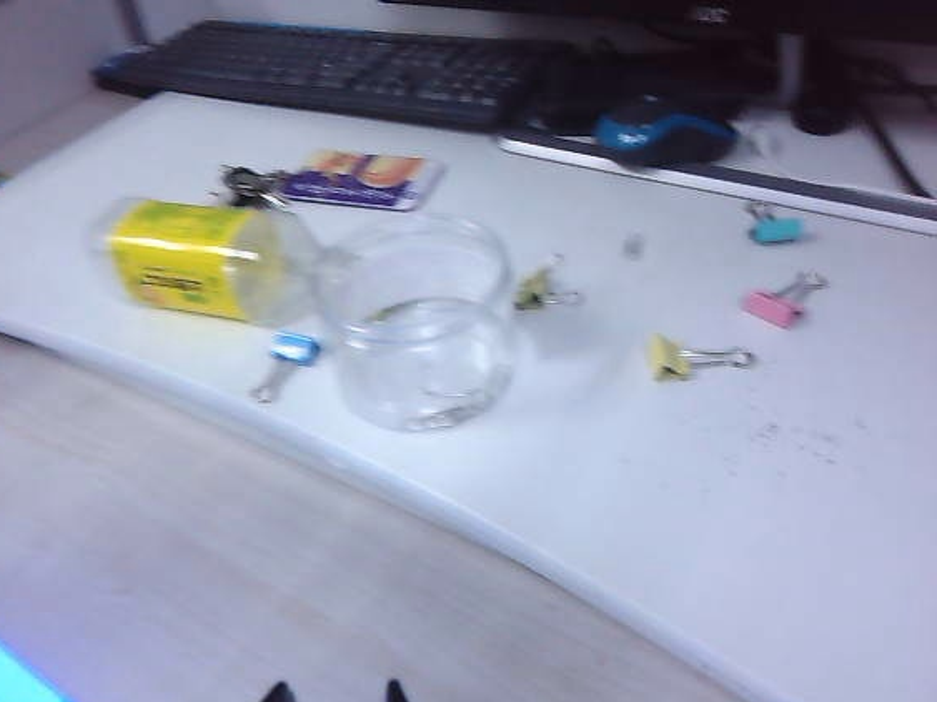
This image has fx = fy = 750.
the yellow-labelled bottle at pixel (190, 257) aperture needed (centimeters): 7
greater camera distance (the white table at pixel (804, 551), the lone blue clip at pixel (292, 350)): lone blue clip
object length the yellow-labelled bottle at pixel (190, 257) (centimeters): 13
